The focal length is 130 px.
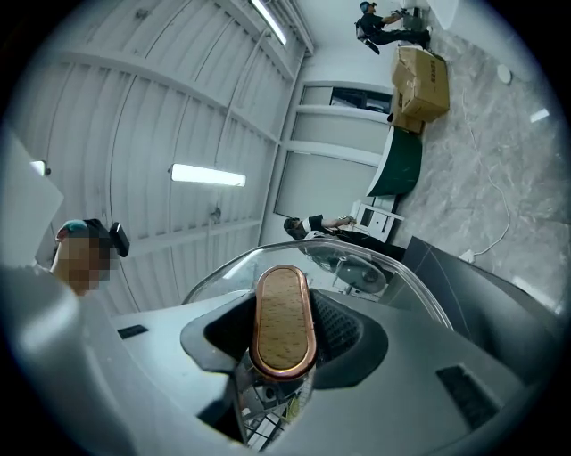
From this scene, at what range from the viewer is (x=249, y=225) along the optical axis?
9.551 ft

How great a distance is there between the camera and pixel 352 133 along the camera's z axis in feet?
7.689

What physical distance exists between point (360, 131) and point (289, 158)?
1714mm

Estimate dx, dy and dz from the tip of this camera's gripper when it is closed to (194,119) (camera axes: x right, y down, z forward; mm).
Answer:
(-1201, -1465, 1226)

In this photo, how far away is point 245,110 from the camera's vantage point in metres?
1.947

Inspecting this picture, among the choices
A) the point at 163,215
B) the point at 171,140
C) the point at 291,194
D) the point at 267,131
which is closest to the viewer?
the point at 171,140

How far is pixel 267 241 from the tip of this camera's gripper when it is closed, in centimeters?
348.6

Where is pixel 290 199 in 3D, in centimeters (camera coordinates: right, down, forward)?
(12.7, -61.7, 319.0)

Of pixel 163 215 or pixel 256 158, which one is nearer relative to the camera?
pixel 163 215

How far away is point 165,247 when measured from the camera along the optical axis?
142.1cm

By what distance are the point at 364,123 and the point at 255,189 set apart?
2809 mm

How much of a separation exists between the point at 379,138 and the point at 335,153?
3.236 feet

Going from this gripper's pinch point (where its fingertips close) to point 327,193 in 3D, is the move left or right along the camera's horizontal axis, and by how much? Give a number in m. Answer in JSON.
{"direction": "right", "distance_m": 0.927}

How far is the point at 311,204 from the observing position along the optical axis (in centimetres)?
297.5

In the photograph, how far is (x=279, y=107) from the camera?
2.597 meters

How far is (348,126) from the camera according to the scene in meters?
2.357

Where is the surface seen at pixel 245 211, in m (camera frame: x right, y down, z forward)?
(-0.880, -0.298, 2.951)

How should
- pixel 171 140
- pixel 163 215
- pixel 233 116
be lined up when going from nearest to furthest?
pixel 171 140
pixel 163 215
pixel 233 116

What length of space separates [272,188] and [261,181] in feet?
1.103

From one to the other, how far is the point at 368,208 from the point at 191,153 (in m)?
2.742

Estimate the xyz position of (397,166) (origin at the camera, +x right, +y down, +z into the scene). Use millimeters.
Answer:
(1612, -831, 1518)

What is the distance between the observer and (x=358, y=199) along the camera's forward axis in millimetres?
2528

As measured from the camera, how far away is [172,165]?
1.110 m

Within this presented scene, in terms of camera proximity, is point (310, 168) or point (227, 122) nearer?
point (227, 122)

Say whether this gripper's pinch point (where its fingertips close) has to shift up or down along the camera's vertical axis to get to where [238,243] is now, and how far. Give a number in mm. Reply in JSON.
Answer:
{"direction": "down", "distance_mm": 396}

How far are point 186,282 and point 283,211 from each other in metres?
2.556

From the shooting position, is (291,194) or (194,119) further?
(291,194)
